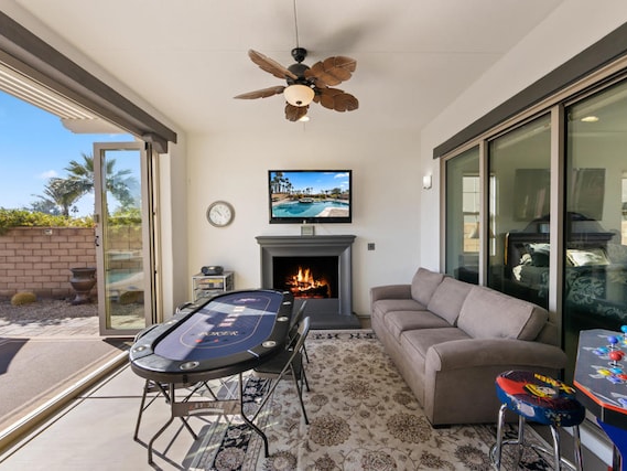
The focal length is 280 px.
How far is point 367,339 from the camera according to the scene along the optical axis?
3.49m

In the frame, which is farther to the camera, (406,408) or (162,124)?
(162,124)

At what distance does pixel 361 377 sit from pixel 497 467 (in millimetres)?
1195

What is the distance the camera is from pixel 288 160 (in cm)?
425

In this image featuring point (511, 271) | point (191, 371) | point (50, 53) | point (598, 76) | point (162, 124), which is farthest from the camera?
point (162, 124)

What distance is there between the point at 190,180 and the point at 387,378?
3.71 m

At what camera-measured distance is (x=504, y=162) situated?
271cm

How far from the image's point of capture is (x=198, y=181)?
4.23 meters

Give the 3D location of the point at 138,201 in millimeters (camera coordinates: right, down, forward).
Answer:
(-2264, -442, 3647)

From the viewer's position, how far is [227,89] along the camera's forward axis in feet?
9.70

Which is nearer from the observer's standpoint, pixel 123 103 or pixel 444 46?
pixel 444 46

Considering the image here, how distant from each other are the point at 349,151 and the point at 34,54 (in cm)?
340

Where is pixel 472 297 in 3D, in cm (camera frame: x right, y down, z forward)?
(144, 56, 254)

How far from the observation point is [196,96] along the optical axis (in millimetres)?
3104

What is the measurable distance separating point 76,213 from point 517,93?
740cm

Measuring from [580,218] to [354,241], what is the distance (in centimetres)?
261

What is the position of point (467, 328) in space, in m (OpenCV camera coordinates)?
(1.33, 0.80, 2.41)

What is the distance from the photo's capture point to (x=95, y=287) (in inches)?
202

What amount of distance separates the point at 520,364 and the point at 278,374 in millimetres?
1606

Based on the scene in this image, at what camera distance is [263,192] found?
168 inches

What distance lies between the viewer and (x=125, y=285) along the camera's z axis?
12.0ft

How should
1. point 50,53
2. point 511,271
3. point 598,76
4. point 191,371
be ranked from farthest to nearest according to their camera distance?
point 511,271
point 50,53
point 598,76
point 191,371

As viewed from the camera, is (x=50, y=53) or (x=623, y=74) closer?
(x=623, y=74)
